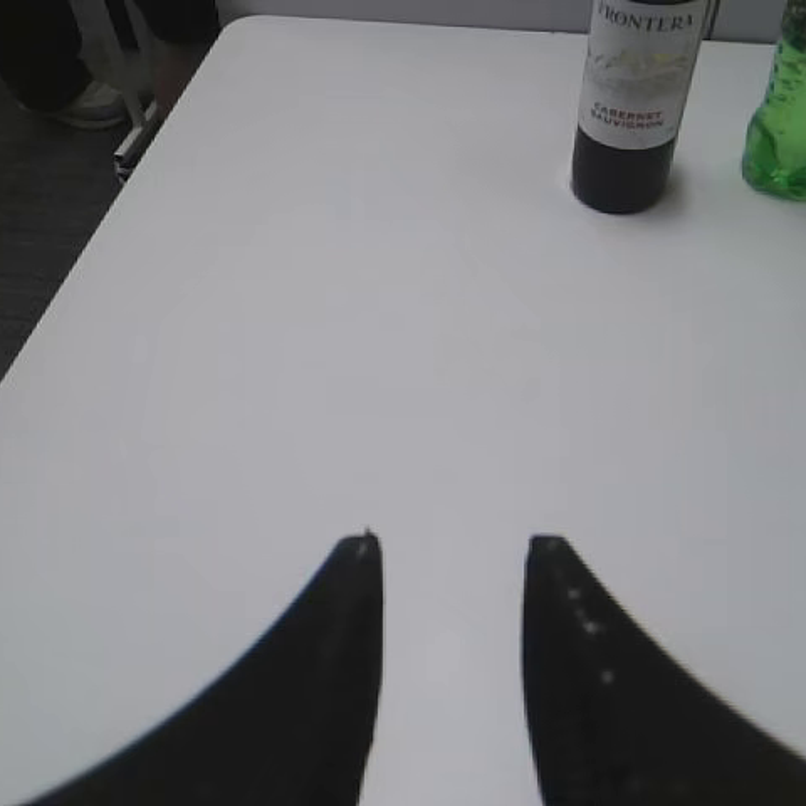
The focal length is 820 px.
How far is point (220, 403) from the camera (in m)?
0.447
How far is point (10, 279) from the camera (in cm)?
150.2
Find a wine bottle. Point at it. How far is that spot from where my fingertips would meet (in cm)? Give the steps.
Where the fingertips would meet: at (452, 602), depth ≈ 12.0 cm
Wine bottle: at (643, 41), depth ≈ 44.1 cm
Ahead = object depth − fingertip depth = 44.1 − 12.0 = 32.1 cm
Right of the fingertips ≈ 10.7 cm
Down from the fingertips ≈ -21.2 cm
Distance = √(ahead² + right² + down²) = √(32.1² + 10.7² + (-21.2)²) = 39.9 cm
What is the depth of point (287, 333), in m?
0.479
